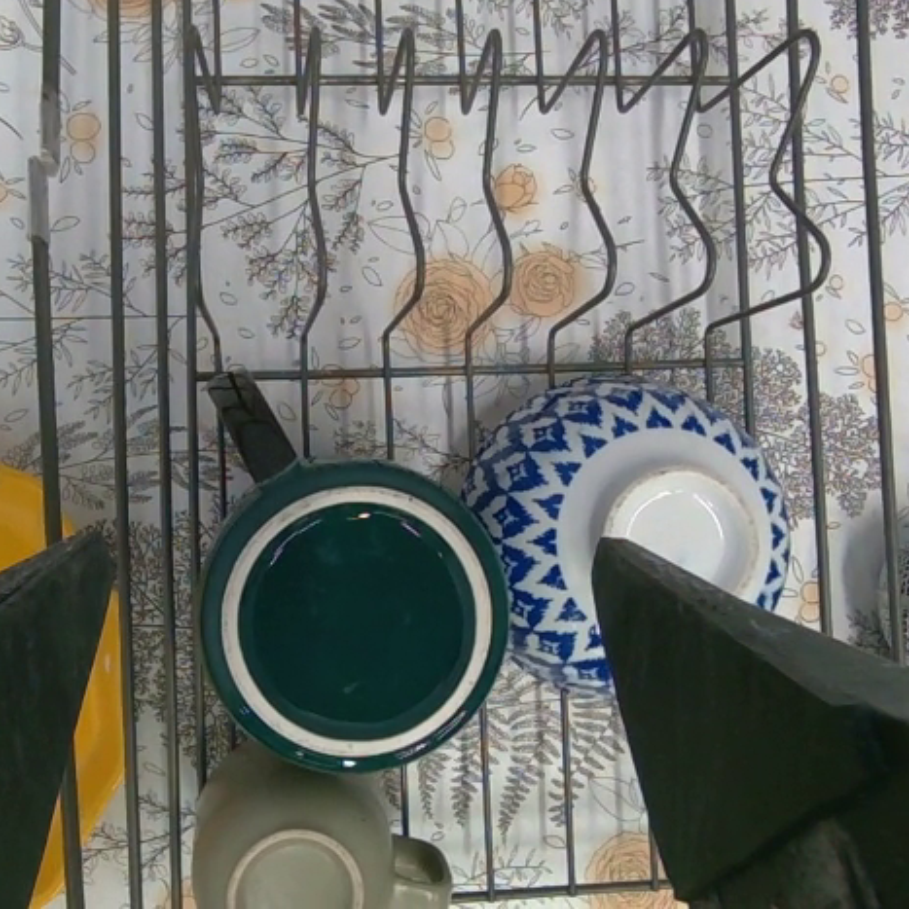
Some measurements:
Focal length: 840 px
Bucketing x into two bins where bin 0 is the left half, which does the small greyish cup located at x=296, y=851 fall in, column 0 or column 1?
Column 0.
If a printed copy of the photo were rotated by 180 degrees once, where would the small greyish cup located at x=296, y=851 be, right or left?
Right.
